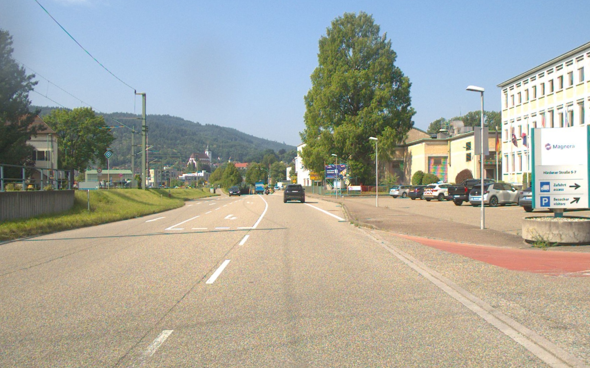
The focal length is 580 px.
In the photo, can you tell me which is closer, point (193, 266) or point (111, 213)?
point (193, 266)

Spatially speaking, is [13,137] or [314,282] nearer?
[314,282]

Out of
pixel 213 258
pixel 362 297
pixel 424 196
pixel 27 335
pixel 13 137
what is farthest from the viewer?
pixel 13 137

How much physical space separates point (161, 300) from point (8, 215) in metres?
16.5

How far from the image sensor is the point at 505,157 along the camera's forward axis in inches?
2448

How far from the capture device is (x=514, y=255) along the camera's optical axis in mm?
12678

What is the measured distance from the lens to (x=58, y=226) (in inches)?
838

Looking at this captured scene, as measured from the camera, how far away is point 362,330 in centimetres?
626

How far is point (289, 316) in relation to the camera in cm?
687

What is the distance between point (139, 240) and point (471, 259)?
9.76 metres

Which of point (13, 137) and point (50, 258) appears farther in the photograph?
point (13, 137)

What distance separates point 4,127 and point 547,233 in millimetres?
54787

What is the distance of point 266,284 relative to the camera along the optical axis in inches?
357

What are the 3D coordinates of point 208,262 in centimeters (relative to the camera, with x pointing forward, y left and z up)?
(1180, 175, -152)

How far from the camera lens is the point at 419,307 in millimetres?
7432

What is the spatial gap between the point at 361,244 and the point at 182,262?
211 inches

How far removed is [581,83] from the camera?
1830 inches

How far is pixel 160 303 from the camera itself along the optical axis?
7675 mm

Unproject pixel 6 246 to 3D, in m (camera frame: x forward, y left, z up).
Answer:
(15.53, 7.64, -1.58)

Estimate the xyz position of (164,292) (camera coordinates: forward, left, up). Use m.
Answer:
(8.39, 1.88, -1.50)

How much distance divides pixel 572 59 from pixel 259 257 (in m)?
44.0

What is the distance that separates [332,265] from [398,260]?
72.1 inches

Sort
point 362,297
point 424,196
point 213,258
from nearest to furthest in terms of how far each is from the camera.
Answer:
point 362,297 < point 213,258 < point 424,196
